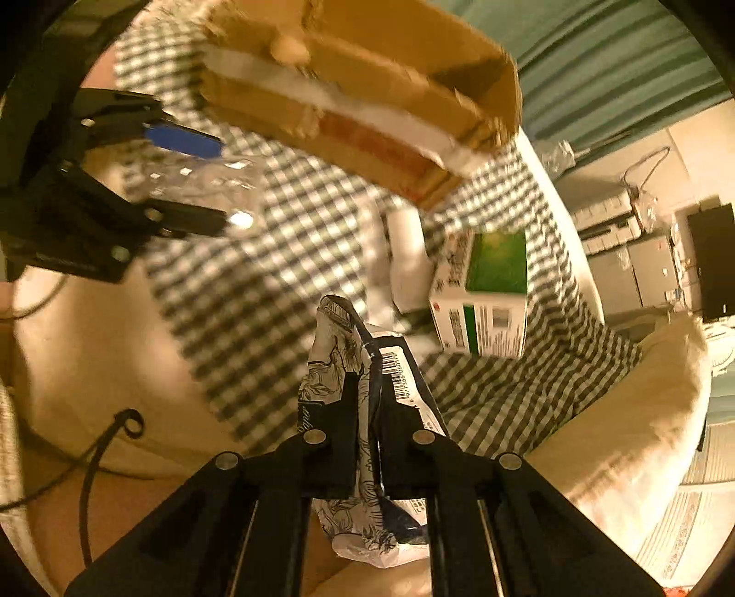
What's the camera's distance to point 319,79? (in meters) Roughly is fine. Roughly 0.15 meters
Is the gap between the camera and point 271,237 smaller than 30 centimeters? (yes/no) Yes
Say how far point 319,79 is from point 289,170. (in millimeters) Roughly 109 millimeters
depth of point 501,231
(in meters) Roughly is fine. Roughly 0.23 meters
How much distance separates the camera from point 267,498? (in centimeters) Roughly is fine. Roughly 5 centimeters
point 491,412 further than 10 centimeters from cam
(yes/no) Yes
